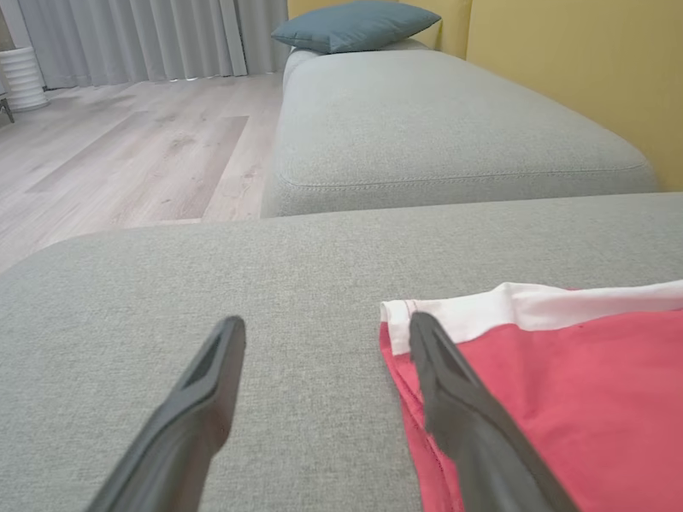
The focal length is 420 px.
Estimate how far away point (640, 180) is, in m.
0.574
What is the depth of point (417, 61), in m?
1.177
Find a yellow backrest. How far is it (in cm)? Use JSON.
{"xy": [676, 67], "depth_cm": 56.8}
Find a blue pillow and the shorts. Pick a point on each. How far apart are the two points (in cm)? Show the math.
Blue pillow: at (351, 25), depth ≈ 144.5 cm
Shorts: at (633, 410), depth ≈ 16.0 cm
Offset across the image ≈ 98.2 cm
Depth offset = 144.5 − 16.0 = 128.5 cm
Total distance = √(offset across the image² + depth offset²) = √(98.2² + 128.5²) = 161.7 cm
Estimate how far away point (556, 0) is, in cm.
85.0
